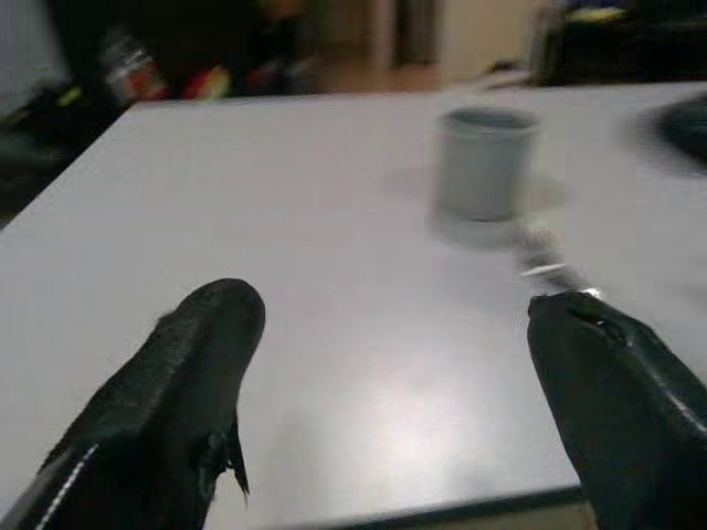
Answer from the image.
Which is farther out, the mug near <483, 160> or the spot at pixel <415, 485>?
mug near <483, 160>

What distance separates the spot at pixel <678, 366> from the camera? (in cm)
6.8

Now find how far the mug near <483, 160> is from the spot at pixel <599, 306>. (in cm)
30.0

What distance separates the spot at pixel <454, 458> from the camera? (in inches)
8.5

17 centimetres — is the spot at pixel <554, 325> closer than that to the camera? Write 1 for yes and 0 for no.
1

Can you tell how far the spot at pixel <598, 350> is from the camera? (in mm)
75

